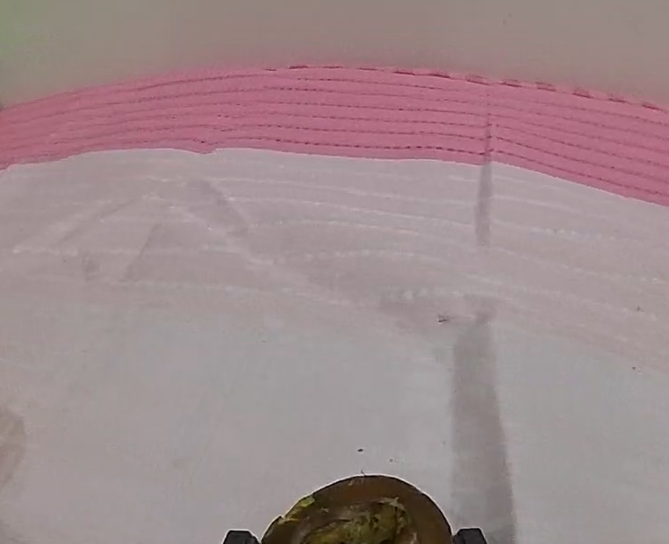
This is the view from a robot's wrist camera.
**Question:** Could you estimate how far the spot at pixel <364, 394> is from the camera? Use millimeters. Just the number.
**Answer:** 155

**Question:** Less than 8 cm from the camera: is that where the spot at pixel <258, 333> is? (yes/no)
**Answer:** no

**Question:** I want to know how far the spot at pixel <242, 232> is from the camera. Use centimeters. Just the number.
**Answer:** 22.7

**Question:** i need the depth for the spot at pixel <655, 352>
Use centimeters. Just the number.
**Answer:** 16.3

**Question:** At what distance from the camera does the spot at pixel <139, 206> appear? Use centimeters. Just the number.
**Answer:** 25.4

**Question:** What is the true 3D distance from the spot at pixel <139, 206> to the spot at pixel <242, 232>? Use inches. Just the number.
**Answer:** 2.5

